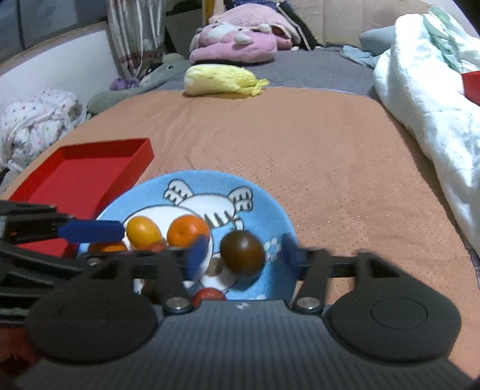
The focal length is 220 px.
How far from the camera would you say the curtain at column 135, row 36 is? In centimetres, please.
About 117.2cm.
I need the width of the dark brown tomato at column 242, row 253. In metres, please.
About 0.029m across.
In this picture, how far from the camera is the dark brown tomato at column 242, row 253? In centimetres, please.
The camera is 13.7cm from the dark brown tomato at column 242, row 253.
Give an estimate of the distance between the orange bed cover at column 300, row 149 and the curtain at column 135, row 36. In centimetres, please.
Around 156.9cm.
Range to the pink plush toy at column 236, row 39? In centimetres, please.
Depth: 69.5cm.
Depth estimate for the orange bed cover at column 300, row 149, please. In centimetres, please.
It's 29.8cm away.
